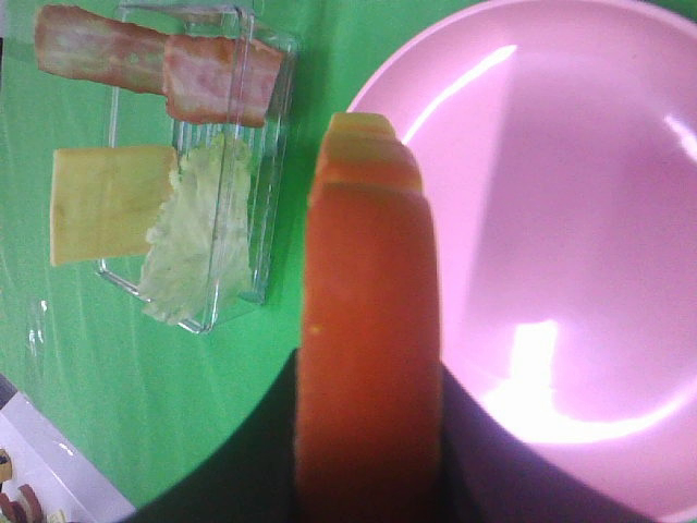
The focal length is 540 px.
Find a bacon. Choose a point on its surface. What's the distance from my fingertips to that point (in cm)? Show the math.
Where the fingertips would meet: at (349, 384), depth ≈ 12.0 cm
Bacon: at (216, 84), depth ≈ 26.7 cm
Forward = object depth - fingertip depth = 26.7 - 12.0 = 14.7 cm
Right of the fingertips ≈ -6.5 cm
Down from the fingertips ≈ -10.8 cm
Distance = √(forward² + right² + down²) = √(14.7² + (-6.5)² + (-10.8)²) = 19.4 cm
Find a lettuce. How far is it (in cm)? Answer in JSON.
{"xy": [180, 271], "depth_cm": 27.8}
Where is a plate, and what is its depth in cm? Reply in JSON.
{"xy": [546, 113], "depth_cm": 23.2}
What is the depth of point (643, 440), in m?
0.212
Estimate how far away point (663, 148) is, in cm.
20.4
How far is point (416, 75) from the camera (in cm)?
25.9
